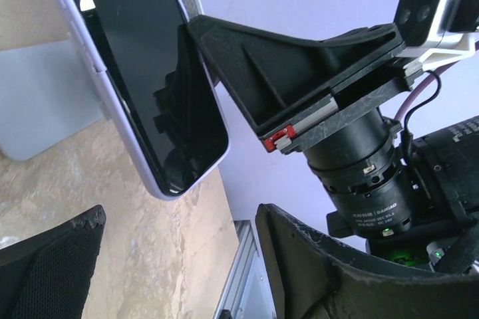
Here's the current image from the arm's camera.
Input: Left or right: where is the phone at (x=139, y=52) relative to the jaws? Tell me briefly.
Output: Left!
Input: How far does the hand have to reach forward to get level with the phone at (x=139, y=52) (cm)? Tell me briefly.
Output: About 6.1 cm along the axis.
